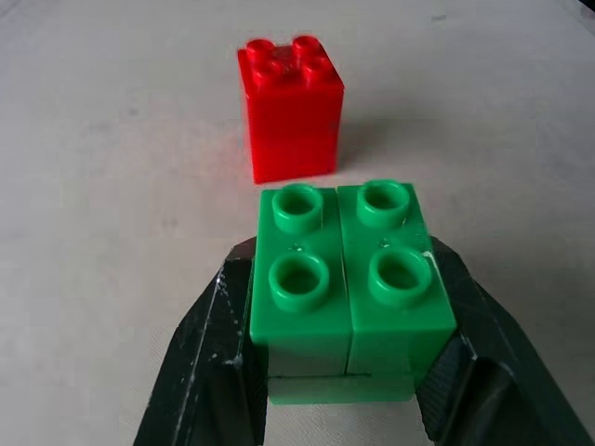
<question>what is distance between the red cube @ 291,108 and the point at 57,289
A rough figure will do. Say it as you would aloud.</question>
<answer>Ten centimetres.</answer>
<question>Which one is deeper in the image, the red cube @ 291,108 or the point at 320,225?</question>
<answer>The red cube @ 291,108.</answer>
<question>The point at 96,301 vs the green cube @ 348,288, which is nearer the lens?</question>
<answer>The green cube @ 348,288.</answer>
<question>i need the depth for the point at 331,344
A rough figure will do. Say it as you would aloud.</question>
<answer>Six centimetres.</answer>
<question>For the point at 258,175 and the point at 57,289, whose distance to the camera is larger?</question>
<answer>The point at 258,175.</answer>
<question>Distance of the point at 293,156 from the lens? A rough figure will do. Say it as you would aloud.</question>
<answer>Thirteen centimetres.</answer>
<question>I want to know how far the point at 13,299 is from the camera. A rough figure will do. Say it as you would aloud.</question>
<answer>Eleven centimetres.</answer>
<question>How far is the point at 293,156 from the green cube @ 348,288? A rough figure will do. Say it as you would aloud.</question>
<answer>Eight centimetres.</answer>
